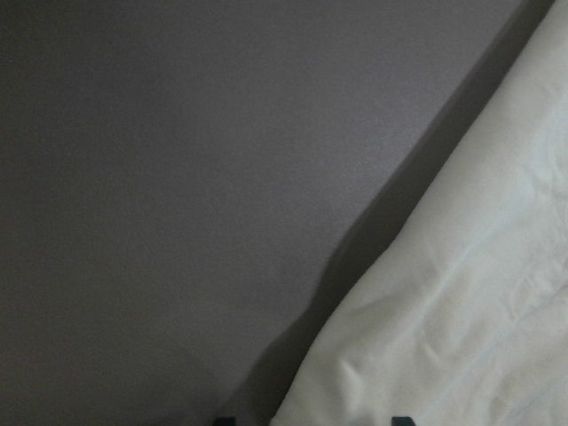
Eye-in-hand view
What's the z-distance of the surface at (x=161, y=85) from the camera? Roughly is fine.
Around 139 mm
Work out how far the surface at (x=13, y=127) is from the camera's viewpoint. Roughly is fine.
Around 121 mm
Need to know how much deeper the surface at (x=385, y=333) is than the surface at (x=116, y=388). Roughly is fine.
Around 34 mm
The surface at (x=303, y=23) and the surface at (x=453, y=292): which one is nearer to the camera?
The surface at (x=303, y=23)
How far away from the viewer does the surface at (x=444, y=318) sit? Roughly is fine.
Around 193 mm
